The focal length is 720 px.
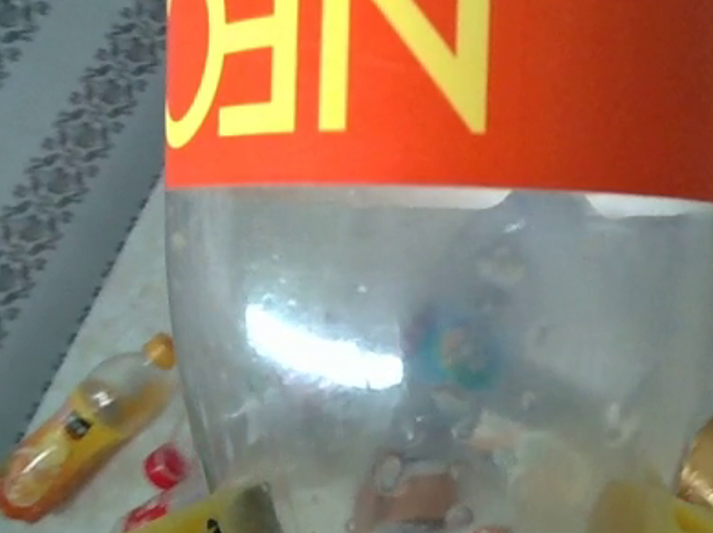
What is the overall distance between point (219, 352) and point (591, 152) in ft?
0.133

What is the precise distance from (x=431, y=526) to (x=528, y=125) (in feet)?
0.116

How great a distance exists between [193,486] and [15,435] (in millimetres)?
398

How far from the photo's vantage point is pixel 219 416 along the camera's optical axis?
0.245 ft

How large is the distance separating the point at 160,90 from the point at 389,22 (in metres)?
0.902

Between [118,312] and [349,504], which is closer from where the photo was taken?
[349,504]

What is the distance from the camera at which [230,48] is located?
2.64 inches

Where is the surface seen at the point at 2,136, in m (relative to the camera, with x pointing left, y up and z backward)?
(0.365, 0.135, -0.781)

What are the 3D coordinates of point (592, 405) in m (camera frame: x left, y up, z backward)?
(-0.022, -0.013, -0.065)

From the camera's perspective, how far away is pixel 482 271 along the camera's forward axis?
2.46 inches

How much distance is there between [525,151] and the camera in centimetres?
5.9

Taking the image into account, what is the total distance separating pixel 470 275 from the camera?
63mm

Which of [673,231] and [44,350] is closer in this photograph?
[673,231]

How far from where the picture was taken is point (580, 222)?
63mm

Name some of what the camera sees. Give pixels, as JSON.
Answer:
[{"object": "clear NFC bottle", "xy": [448, 88]}]

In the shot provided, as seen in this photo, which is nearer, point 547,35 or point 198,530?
point 547,35

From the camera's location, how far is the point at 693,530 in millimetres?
77

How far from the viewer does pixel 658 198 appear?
64 mm
